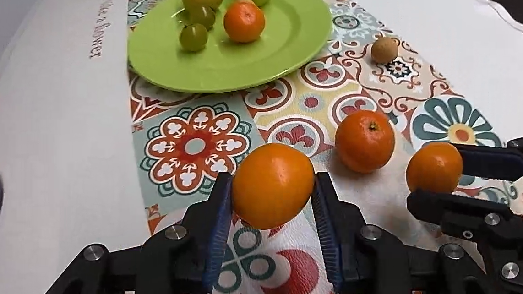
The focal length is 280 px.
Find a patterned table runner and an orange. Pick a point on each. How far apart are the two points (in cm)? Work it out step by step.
Patterned table runner: pixel (193, 145), depth ~ 20.8 cm
Orange: pixel (274, 191), depth ~ 10.3 cm
Offset across the image ~ 6.1 cm
Depth offset = 20.8 - 10.3 = 10.5 cm
Total distance = sqrt(offset across the image**2 + depth offset**2) = sqrt(6.1**2 + 10.5**2) = 12.1 cm
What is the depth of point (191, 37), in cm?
26.2
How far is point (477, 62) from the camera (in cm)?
26.3
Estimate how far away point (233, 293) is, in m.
0.138
